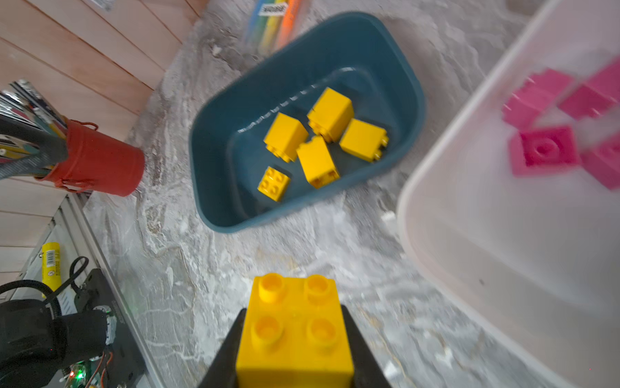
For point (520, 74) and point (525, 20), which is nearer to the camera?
point (520, 74)

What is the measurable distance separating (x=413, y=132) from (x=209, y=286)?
0.947 ft

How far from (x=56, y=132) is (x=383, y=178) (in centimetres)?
42.3

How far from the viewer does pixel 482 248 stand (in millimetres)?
214

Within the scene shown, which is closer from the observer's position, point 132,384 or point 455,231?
point 455,231

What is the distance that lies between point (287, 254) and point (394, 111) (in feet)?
0.62

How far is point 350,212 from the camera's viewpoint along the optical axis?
257 mm

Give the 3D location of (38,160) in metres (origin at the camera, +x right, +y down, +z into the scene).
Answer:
(-0.199, -0.023, 0.147)

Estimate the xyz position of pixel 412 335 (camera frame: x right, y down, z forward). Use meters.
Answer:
(0.091, 0.119, 0.218)

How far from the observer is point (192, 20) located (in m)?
0.48

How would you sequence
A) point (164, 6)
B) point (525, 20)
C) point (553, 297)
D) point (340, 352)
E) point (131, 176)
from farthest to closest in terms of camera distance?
1. point (164, 6)
2. point (131, 176)
3. point (525, 20)
4. point (553, 297)
5. point (340, 352)

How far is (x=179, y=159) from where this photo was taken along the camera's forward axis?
363 mm

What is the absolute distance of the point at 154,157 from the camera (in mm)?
386

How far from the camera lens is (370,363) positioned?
0.07 m

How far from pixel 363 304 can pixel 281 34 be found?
35.1cm

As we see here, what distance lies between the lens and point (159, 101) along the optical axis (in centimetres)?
41.5

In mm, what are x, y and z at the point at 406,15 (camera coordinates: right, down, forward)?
(114, -202, 284)

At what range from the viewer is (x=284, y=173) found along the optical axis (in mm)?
289

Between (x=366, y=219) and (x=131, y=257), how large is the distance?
37.8 cm

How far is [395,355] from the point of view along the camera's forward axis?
0.719 ft

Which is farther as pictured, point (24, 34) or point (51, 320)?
point (24, 34)

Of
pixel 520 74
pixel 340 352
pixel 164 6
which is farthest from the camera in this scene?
pixel 164 6

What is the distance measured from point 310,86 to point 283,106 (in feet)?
0.14
